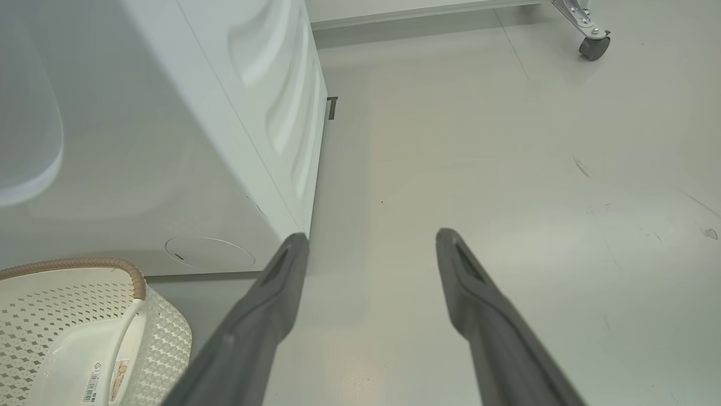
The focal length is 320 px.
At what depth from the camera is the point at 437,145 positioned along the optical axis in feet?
1.97

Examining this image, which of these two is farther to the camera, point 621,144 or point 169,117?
point 621,144

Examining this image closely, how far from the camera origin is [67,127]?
10.05 inches

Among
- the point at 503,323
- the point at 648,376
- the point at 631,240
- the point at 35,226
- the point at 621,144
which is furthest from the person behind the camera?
the point at 621,144

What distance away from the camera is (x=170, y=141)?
26.9cm

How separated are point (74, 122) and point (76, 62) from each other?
0.06 m

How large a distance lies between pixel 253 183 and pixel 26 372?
18.26 inches

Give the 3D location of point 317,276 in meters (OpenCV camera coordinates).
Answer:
(-0.063, 0.110, 0.479)

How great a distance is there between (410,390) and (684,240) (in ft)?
1.43

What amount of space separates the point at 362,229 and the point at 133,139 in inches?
12.88

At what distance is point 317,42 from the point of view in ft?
2.89

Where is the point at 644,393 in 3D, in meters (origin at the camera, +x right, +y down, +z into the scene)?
(0.314, 0.212, 0.328)

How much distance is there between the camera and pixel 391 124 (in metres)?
0.65

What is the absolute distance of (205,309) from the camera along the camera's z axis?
0.48m

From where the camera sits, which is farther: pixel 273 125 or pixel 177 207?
pixel 273 125

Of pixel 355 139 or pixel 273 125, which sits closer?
pixel 273 125

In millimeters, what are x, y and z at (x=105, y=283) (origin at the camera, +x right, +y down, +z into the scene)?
(-323, 102, 409)

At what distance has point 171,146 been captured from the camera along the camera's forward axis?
0.27 m

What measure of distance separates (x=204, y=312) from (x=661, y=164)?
766mm

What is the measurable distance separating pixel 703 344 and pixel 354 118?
2.086 ft

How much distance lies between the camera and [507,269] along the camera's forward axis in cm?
44.0

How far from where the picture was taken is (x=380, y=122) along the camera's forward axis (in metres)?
0.66

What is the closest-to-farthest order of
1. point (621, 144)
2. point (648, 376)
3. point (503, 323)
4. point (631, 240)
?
point (503, 323) → point (648, 376) → point (631, 240) → point (621, 144)
